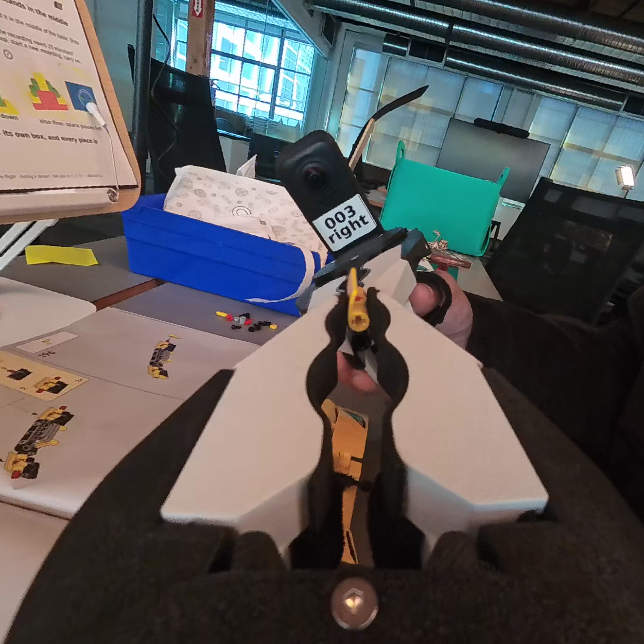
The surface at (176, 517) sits 0.066 meters from the camera.
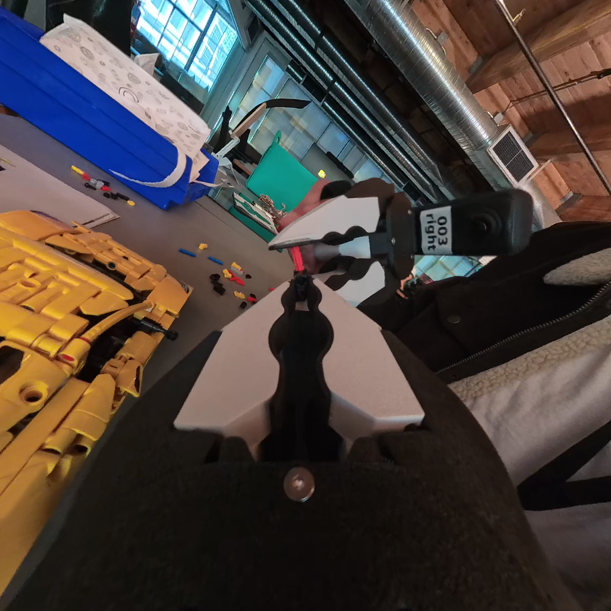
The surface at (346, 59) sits 4.392 meters from the camera.
